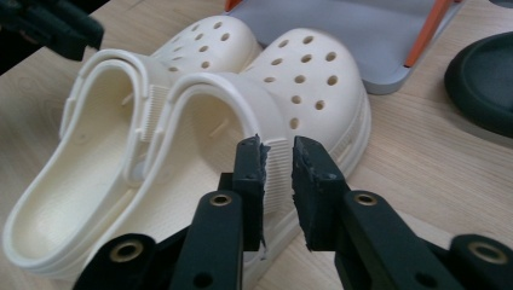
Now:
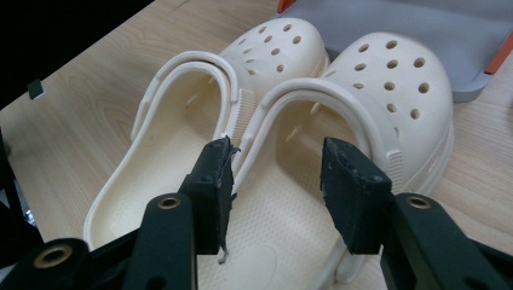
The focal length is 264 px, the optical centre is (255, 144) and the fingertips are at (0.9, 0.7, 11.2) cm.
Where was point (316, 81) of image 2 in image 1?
[206, 75]
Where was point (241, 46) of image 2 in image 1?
[174, 44]
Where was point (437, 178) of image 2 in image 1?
[352, 165]
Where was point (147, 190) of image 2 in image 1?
[78, 188]
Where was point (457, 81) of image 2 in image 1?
[379, 74]
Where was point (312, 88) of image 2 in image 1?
[206, 82]
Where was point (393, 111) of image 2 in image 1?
[298, 103]
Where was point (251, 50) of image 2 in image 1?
[181, 47]
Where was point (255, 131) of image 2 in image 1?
[165, 125]
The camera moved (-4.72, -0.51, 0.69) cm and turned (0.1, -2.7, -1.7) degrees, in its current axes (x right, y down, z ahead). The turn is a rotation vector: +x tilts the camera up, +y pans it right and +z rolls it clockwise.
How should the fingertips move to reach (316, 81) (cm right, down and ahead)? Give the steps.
Match in image 1: (206, 75)
Lens distortion: small
With the camera's turn undone = (206, 75) rotated by (-0.1, 2.7, 1.7) degrees = (221, 75)
Parallax in x = 221 - 316 = -95 px
Pixels from centre = 221 - 255 = -34 px
Depth = (focal length * move right - pixels from centre * move ahead) / parallax = (264 * (-4.72) - (-34) * 0.69) / (-95) = (-1246.08 - (-23.46)) / (-95) = -1222.62 / (-95) = 12.9 cm
Right of the camera = (x - centre x) * depth / focal length = (316 - 255) * 12.9 / 264 = 3.0 cm
Down from the camera = (y - centre y) * depth / focal length = (81 - 144) * 12.9 / 264 = -3.1 cm
From the fingertips = (right, down, depth) - fingertips = (3.0, -3.1, 12.9) - (0.9, 0.7, 11.2) = (2.1, -3.8, 1.7) cm
Would the fingertips close on that exact spot? no
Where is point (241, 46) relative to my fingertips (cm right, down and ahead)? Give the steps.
Match in image 1: (174, 44)
Lens distortion: small
With the camera's turn undone = (174, 44) rotated by (-0.1, 2.7, 1.7) degrees = (190, 44)
Parallax in x = 190 - 241 = -51 px
Pixels from centre = 190 - 255 = -65 px
Depth = (focal length * move right - pixels from centre * move ahead) / parallax = (264 * (-4.72) - (-65) * 0.69) / (-51) = (-1246.08 - (-44.85)) / (-51) = -1201.23 / (-51) = 23.6 cm
Right of the camera = (x - centre x) * depth / focal length = (241 - 255) * 23.6 / 264 = -1.3 cm
Down from the camera = (y - centre y) * depth / focal length = (46 - 144) * 23.6 / 264 = -8.8 cm
From the fingertips = (right, down, depth) - fingertips = (-1.3, -8.8, 23.6) - (0.9, 0.7, 11.2) = (-2.2, -9.5, 12.4) cm
Would the fingertips close on that exact spot? no
